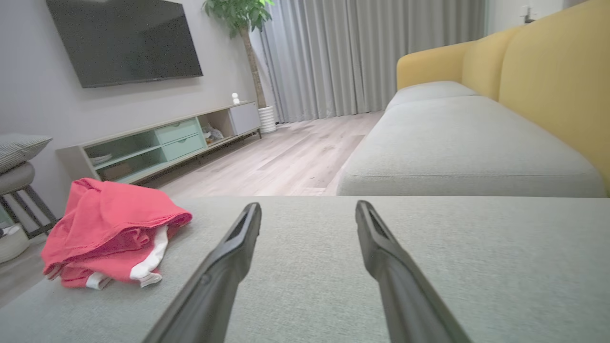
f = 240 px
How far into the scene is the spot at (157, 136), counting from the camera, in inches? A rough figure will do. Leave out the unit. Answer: 75
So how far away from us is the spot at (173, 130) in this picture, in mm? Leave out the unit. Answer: 2026
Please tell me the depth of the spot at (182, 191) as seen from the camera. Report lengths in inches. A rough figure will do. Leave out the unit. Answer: 70
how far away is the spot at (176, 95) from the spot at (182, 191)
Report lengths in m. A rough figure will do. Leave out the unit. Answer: 1.21
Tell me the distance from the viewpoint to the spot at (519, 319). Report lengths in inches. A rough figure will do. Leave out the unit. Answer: 7
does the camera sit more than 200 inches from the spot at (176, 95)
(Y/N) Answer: N
